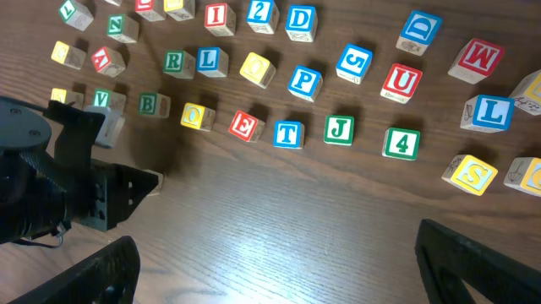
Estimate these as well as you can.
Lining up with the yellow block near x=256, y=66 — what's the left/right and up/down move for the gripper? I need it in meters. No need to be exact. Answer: Aiming the tool tip at the yellow block near x=256, y=66 without moving forward requires 0.02 m left and 0.03 m up.
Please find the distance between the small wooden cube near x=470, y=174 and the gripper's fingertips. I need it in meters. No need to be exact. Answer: The small wooden cube near x=470, y=174 lies roughly 0.26 m from the fingertips.
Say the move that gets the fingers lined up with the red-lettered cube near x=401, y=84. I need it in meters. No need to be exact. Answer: In the plane at right angles to the fingers, the tool must move to align with the red-lettered cube near x=401, y=84 by 0.14 m right and 0.02 m up.
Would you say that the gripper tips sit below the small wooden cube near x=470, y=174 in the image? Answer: Yes.
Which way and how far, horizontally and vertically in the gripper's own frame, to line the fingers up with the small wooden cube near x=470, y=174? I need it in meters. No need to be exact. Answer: To center the small wooden cube near x=470, y=174 on the tool axis, the gripper moves 0.19 m right and 0.06 m down.
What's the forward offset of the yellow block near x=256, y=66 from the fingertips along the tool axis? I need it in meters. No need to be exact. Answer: Only counting the approach direction, the yellow block near x=256, y=66 is forward of the fingertip plane by 0.27 m.
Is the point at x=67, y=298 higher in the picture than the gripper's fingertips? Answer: No.
